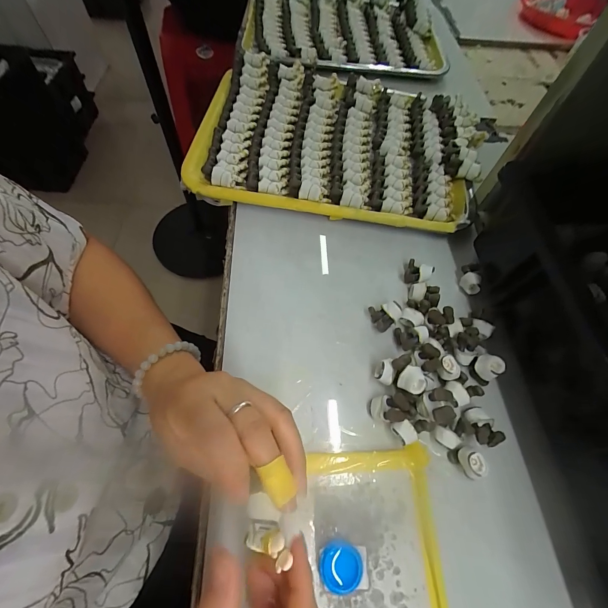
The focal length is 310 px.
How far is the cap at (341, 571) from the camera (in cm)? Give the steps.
Edge pixels: (341, 539), (341, 595)
Real size ≈ 3.9 cm
Apparent size = 595 − 539 = 56 px
Distance = focal length × real size ÷ apparent size = 310 × 3.9 ÷ 56 = 21.6 cm
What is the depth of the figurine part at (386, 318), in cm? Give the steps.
Edge pixels: (370, 317), (401, 309)
Real size ≈ 3.2 cm
Apparent size = √((401 − 370)² + (317 − 309)²) = 32 px
Distance = focal length × real size ÷ apparent size = 310 × 3.2 ÷ 32 = 31.0 cm
